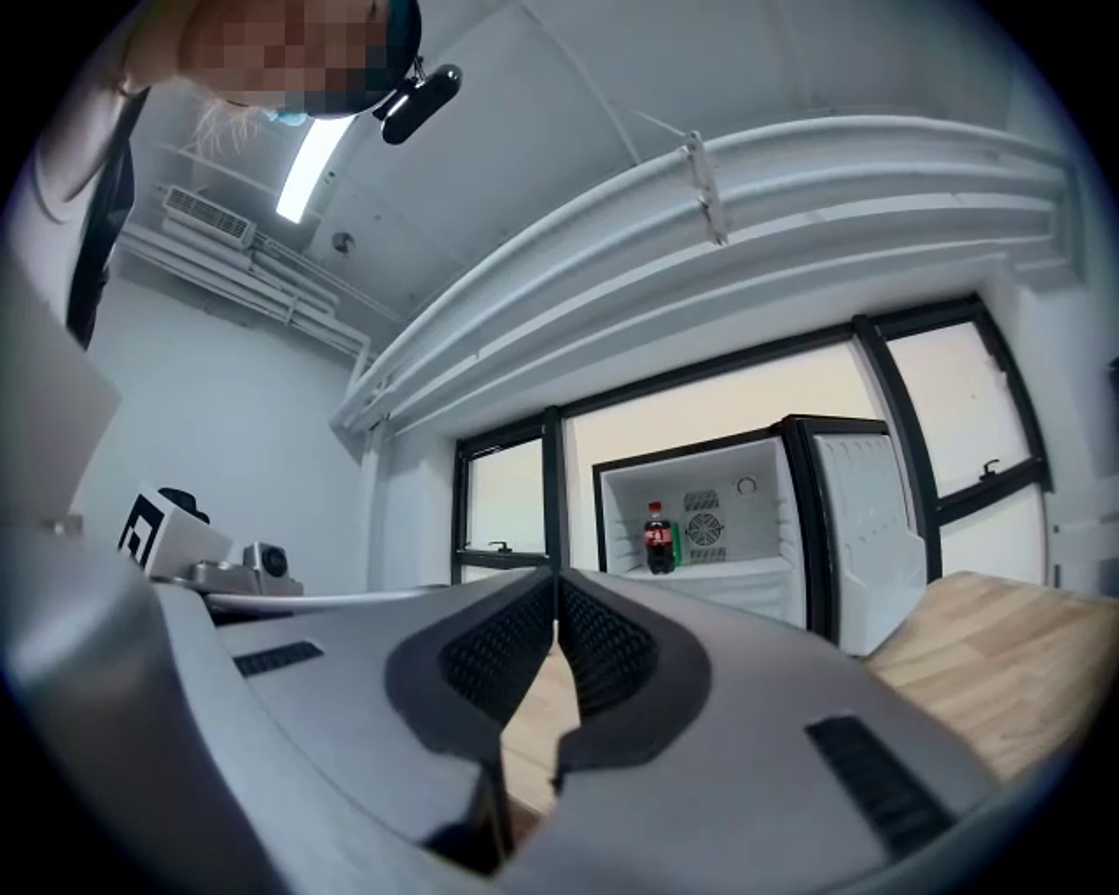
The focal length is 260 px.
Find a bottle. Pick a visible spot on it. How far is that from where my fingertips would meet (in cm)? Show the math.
Where the fingertips would meet: pixel (544, 565), depth: about 10.7 cm
Bottle: pixel (660, 537), depth: about 53.7 cm
Ahead = object depth - fingertip depth = 53.7 - 10.7 = 43.0 cm
Right of the fingertips: about 22.3 cm
Down from the fingertips: about 15.7 cm
Straight-line distance = sqrt(ahead^2 + right^2 + down^2) = sqrt(43.0^2 + 22.3^2 + 15.7^2) = 50.9 cm
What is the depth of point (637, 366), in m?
1.197
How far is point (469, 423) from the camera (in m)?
1.763
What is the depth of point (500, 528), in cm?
164.6
